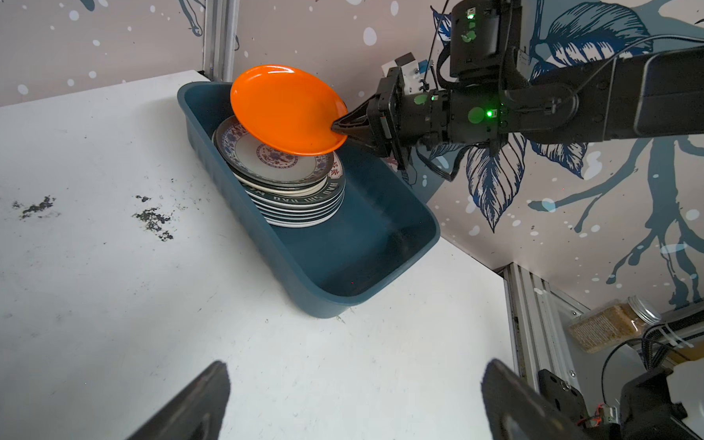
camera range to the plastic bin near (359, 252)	0.388 m
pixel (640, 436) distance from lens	0.241 m
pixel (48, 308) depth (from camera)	0.214 m
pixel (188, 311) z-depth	0.253 m
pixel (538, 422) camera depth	0.067 m
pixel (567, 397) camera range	0.364 m
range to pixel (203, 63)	0.540 m
